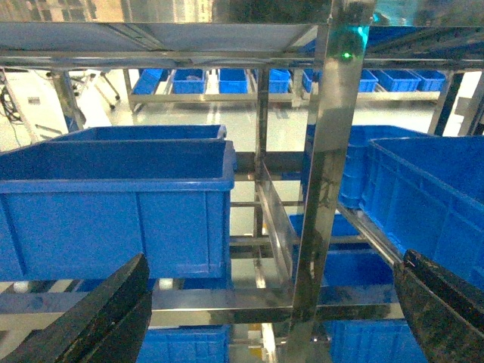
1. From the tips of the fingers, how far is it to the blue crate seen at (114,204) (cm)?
39.7 cm.
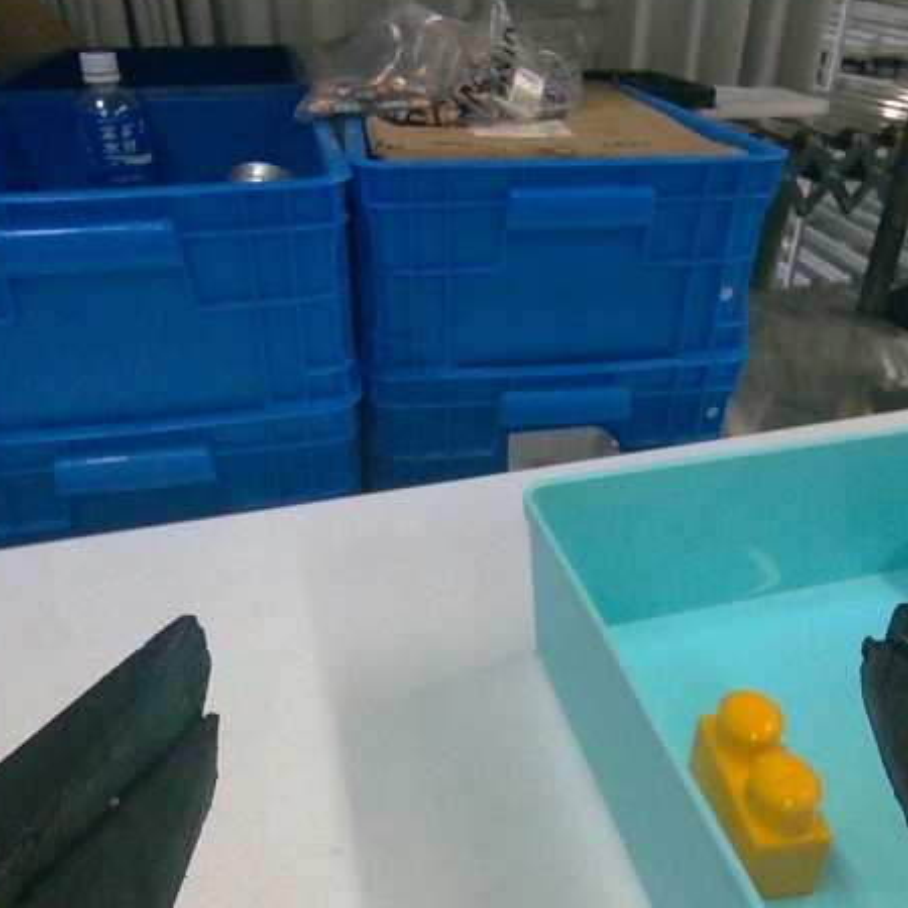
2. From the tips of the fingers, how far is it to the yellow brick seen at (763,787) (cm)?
24.3 cm.
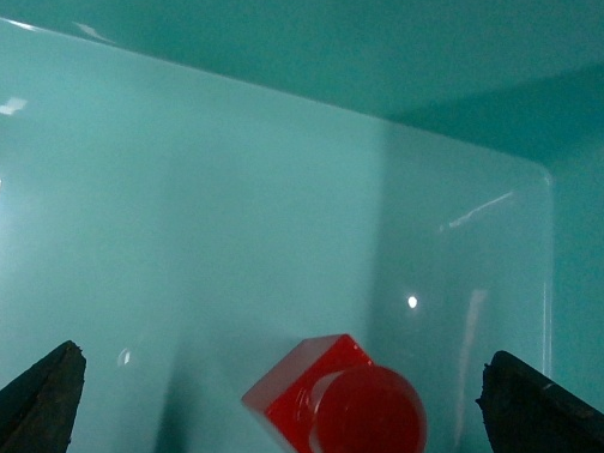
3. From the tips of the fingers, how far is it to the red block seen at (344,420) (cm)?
2.1 cm.
